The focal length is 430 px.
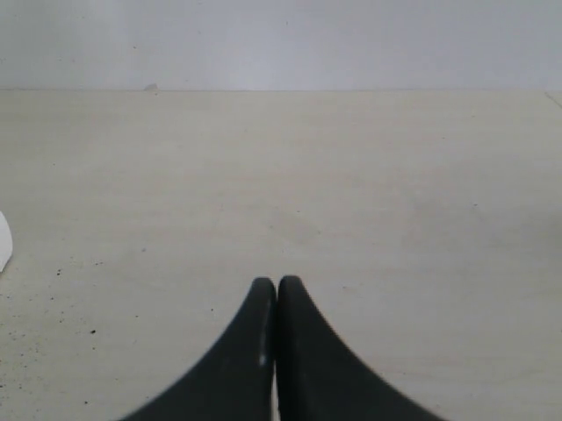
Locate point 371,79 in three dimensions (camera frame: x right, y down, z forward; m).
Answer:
(0.139, -0.171, 0.656)

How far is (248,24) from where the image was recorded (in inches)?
24.16

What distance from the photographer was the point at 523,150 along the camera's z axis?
520mm

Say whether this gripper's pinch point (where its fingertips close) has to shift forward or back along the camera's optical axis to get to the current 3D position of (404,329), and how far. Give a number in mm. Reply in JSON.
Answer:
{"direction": "forward", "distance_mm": 196}

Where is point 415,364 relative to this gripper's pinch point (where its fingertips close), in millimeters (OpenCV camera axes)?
(92, 84, 173)

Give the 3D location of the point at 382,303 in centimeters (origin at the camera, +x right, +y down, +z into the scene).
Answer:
(7.9, 8.6, 33.5)

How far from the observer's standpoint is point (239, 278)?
0.358 m

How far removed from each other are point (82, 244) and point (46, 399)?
0.490ft

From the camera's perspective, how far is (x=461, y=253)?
37.9 centimetres

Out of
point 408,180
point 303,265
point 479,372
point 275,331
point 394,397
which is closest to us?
point 394,397

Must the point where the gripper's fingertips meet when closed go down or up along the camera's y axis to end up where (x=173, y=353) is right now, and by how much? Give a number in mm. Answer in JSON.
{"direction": "down", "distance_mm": 80}

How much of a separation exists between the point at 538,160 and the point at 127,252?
457 mm

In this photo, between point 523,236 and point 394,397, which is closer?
point 394,397

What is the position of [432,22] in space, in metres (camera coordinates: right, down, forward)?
(0.209, -0.234, 0.599)

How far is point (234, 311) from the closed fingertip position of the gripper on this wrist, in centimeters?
22.1

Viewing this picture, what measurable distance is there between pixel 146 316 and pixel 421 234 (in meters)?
0.247

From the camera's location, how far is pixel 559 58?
2.037 ft

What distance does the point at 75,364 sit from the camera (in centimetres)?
29.6

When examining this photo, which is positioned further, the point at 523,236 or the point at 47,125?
the point at 47,125

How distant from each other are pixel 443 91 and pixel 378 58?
0.120 meters

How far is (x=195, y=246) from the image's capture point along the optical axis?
390mm

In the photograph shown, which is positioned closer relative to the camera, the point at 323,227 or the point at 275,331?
the point at 275,331

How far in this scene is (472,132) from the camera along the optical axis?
562mm

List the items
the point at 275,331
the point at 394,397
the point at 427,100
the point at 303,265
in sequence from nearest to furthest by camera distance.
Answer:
1. the point at 394,397
2. the point at 275,331
3. the point at 303,265
4. the point at 427,100

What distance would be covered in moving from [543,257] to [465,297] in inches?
3.63

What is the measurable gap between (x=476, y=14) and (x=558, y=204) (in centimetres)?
29.6

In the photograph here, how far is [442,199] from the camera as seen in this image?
44.3cm
